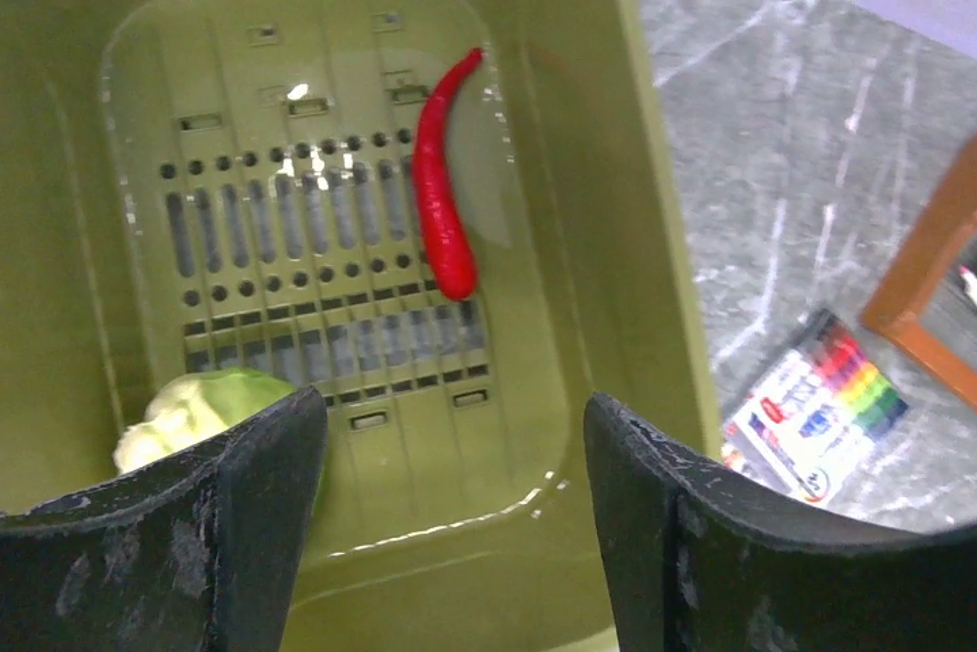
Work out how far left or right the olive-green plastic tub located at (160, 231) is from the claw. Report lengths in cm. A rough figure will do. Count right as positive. -18
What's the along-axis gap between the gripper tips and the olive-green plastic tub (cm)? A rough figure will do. 18
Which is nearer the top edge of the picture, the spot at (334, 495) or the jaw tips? the jaw tips
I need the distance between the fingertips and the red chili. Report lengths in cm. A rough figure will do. 21
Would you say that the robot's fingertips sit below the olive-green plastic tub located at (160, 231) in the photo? yes
